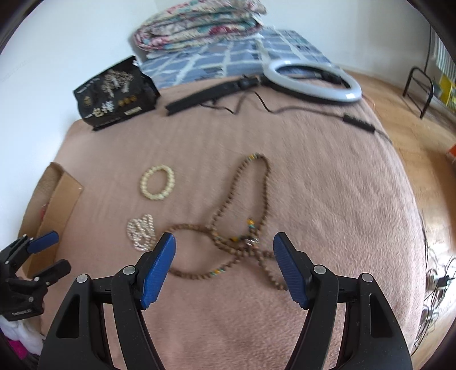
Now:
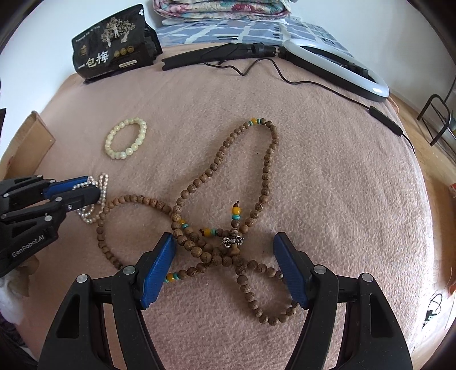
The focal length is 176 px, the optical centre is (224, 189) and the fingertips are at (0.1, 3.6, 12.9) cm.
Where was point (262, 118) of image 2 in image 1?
[257, 152]
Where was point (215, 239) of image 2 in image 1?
[241, 242]
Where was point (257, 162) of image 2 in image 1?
[258, 187]
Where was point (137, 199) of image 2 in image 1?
[182, 227]
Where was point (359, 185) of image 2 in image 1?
[334, 187]
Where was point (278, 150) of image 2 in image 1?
[271, 176]
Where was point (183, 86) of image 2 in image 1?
[191, 131]
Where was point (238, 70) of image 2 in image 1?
[232, 110]
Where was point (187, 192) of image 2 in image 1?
[218, 216]
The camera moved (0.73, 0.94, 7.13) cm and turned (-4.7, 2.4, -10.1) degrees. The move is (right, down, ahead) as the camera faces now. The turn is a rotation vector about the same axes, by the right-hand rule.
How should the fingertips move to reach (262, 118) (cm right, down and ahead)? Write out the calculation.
Same point in image 1: (257, 152)
Lens distortion: too large to triangulate
Estimated depth ≈ 16.1 cm
Right of the camera ≈ 3.8 cm
Down from the camera ≈ -7.0 cm
From the fingertips = (right, down, depth) - fingertips = (3.8, -7.0, 16.1) - (0.1, 3.6, 12.9) = (3.7, -10.6, 3.2) cm
Would the fingertips close on that exact spot? no
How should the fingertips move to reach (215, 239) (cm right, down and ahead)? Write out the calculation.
Same point in image 1: (241, 242)
Lens distortion: too large to triangulate
Estimated depth ≈ 11.6 cm
Right of the camera = (x - centre x) × depth / focal length = (215 - 224) × 11.6 / 176 = -0.6 cm
Down from the camera = (y - centre y) × depth / focal length = (239 - 189) × 11.6 / 176 = 3.3 cm
From the fingertips = (right, down, depth) - fingertips = (-0.6, 3.3, 11.6) - (0.1, 3.6, 12.9) = (-0.7, -0.3, -1.3) cm
Would the fingertips close on that exact spot? yes
